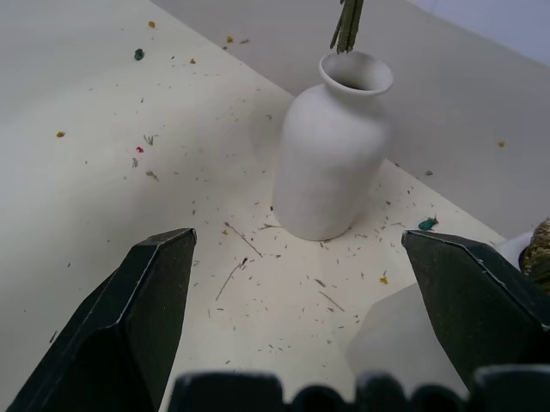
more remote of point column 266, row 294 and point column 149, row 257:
Point column 266, row 294
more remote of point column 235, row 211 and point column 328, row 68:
Point column 235, row 211
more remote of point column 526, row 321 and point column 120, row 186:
Point column 120, row 186
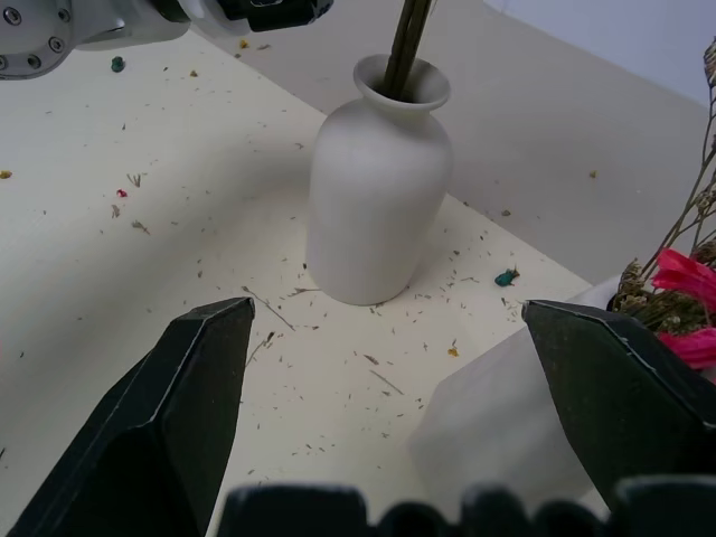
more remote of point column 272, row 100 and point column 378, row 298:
Point column 272, row 100
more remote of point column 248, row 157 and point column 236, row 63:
Point column 236, row 63
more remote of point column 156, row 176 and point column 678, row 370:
Point column 156, row 176
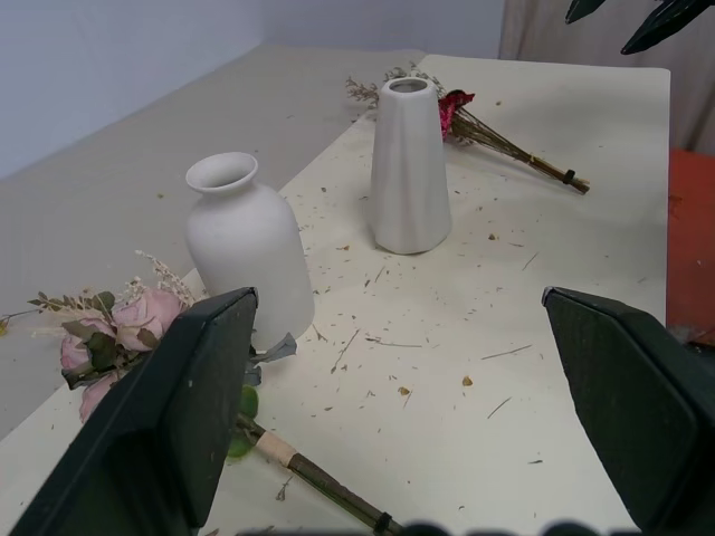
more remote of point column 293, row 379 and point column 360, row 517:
Point column 293, row 379
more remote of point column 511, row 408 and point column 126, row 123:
Point column 126, row 123
